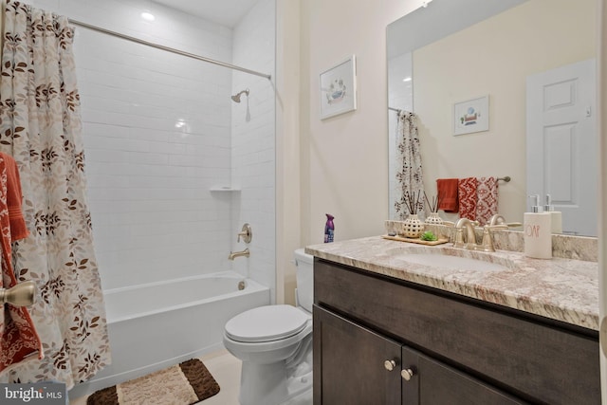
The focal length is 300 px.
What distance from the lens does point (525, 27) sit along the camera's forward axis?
43.1 inches

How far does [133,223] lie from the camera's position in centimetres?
248

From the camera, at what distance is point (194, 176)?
2785mm

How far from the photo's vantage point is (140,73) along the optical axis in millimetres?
2514

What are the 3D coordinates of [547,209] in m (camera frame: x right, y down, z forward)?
(0.86, 0.02, 1.05)

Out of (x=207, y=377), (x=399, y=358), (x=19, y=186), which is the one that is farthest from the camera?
(x=207, y=377)

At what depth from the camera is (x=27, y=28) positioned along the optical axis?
1.50 m

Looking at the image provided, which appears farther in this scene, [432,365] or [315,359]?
[315,359]

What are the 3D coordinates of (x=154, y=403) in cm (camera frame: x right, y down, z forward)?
(-79, 107, 159)

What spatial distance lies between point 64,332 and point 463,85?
2.24m

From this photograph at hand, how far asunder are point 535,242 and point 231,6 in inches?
110

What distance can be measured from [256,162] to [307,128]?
0.61 meters

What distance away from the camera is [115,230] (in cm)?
239

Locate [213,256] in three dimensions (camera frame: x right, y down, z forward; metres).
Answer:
(-0.86, 0.52, 2.88)

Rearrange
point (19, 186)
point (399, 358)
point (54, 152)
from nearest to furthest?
point (399, 358) < point (19, 186) < point (54, 152)

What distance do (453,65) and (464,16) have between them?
0.65 ft

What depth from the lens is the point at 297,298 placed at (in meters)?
1.88

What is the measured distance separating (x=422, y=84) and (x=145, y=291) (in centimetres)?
249

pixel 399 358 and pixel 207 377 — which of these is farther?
pixel 207 377

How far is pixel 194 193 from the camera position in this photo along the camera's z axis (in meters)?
2.79

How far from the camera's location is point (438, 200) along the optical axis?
4.53ft

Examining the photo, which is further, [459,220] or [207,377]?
[207,377]

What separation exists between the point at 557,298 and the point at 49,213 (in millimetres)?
2017
